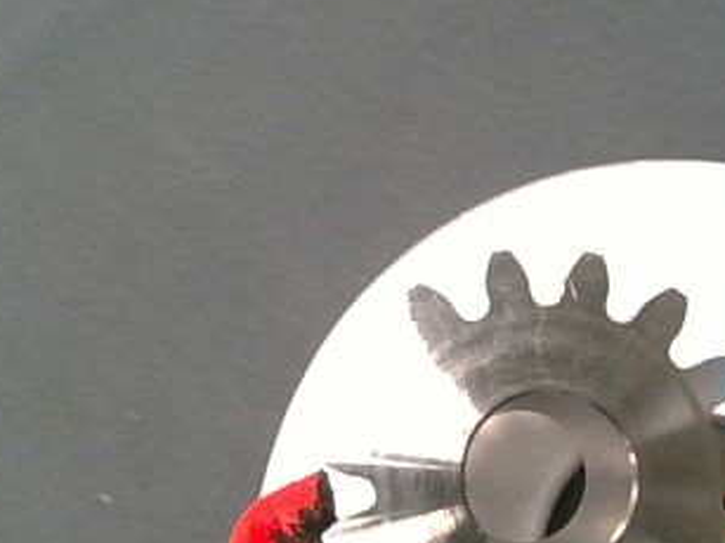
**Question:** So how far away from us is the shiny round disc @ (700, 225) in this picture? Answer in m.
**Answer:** roughly 0.148 meters

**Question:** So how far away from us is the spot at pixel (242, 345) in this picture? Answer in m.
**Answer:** roughly 0.155 meters

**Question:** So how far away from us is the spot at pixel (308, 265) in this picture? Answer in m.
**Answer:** roughly 0.158 meters

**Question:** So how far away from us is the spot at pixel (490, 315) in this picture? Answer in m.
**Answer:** roughly 0.084 meters

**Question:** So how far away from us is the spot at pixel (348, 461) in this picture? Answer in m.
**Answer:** roughly 0.083 meters

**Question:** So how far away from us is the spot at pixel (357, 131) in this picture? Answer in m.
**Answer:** roughly 0.165 meters

